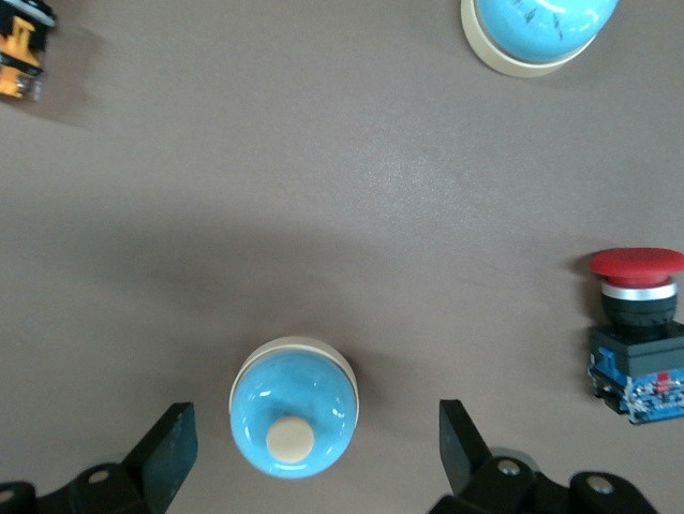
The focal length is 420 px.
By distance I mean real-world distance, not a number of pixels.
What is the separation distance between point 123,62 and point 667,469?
1.139 ft

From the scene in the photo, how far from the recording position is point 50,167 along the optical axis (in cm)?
19.6

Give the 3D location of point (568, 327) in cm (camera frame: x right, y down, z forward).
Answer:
(11.7, 3.7, 21.2)

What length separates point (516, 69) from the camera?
0.631 ft

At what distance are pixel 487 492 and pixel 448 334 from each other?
0.12 meters

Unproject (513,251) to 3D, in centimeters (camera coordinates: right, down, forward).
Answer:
(8.6, -0.3, 20.7)

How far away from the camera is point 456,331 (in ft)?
0.69

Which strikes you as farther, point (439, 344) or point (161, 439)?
point (439, 344)

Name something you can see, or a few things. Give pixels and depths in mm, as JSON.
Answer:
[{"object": "blue bell", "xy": [294, 422], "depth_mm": 176}]

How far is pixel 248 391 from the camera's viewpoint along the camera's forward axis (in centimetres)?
18.3

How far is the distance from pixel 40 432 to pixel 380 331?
181mm

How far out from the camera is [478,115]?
0.656 ft

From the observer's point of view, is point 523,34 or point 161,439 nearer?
point 161,439

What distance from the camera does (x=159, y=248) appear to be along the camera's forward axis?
0.20m

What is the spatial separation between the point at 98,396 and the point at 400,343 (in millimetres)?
156

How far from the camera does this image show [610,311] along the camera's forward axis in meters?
0.20

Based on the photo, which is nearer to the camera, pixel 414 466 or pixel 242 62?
pixel 242 62

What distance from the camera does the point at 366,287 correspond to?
0.680 ft
